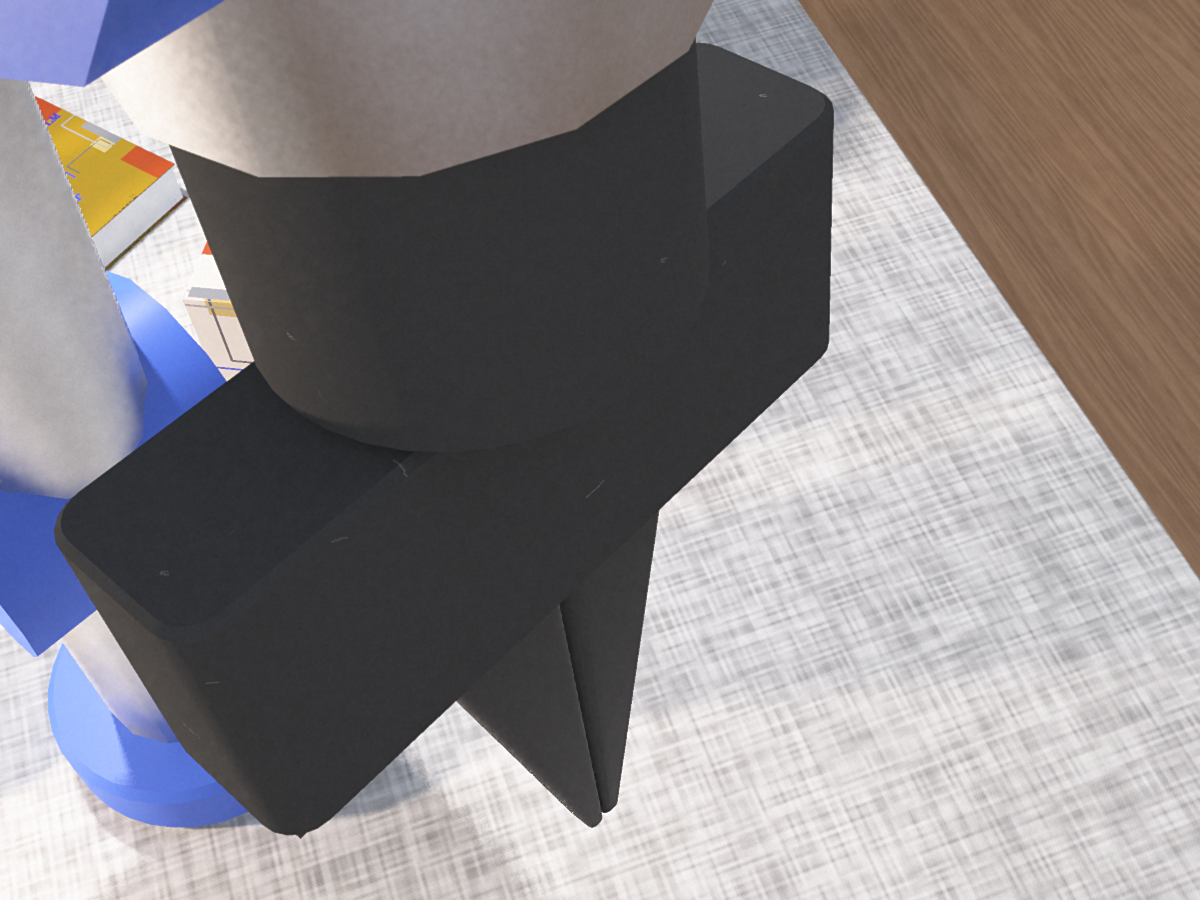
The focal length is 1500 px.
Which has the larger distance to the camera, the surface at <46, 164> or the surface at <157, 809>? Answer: The surface at <157, 809>
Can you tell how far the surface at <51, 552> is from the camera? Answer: 51.7cm
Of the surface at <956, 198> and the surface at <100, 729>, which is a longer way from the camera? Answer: The surface at <956, 198>
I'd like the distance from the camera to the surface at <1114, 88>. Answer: 224.4cm
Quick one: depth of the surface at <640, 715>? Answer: 71.0cm
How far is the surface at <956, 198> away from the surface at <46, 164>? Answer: 184.1cm
